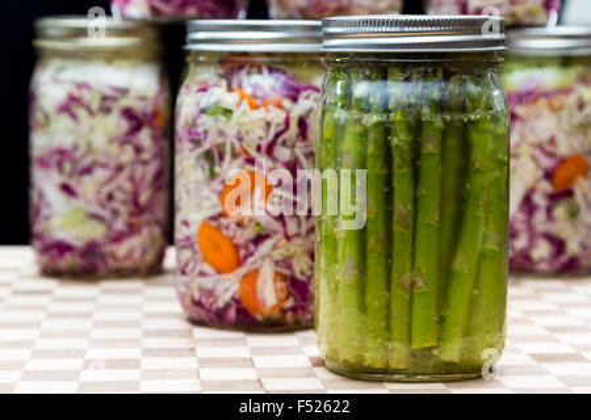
the jar with red cabbage seen at <246, 173> vs the round carrot slice seen at <217, 248> bigger ... the jar with red cabbage
the silver jar lid seen at <413, 33> real-world length ... 0.088 metres
width across the jar of pickled asparagus seen at <411, 197> ... 0.090 metres
the jar of pickled asparagus seen at <411, 197> maximum length ... 0.177 metres
